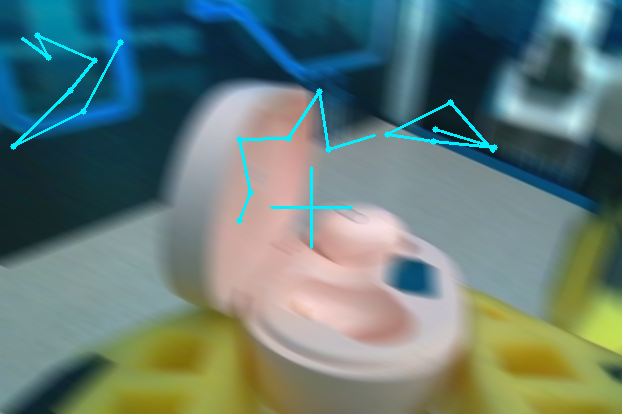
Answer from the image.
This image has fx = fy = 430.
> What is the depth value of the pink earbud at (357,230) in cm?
8.8cm
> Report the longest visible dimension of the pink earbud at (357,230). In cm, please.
2.1cm
